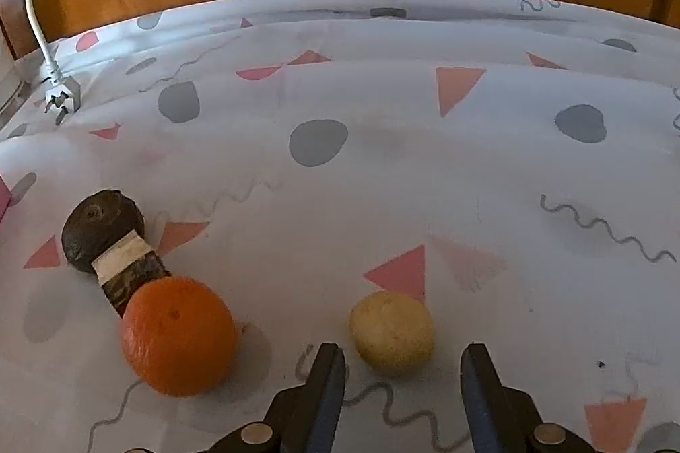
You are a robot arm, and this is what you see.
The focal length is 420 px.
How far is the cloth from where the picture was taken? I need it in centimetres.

15.7 centimeters

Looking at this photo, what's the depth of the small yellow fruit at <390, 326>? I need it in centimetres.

12.1 centimeters

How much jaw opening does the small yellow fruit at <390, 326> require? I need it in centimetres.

2.4 centimeters

